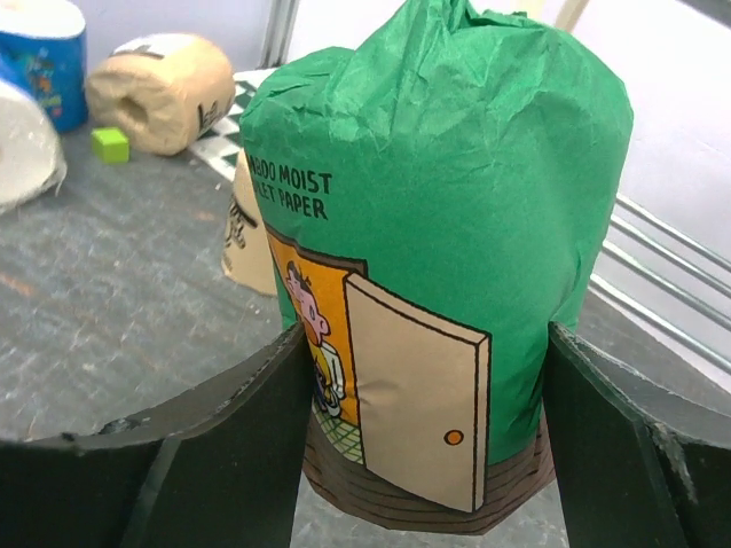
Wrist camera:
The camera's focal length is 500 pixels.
The width across the labelled tan roll at (162, 85) works out to 5 in.
From the lens, the labelled tan roll at (162, 85) is about 19 in away.
From the lens, the small green block at (110, 142) is about 19 in away.
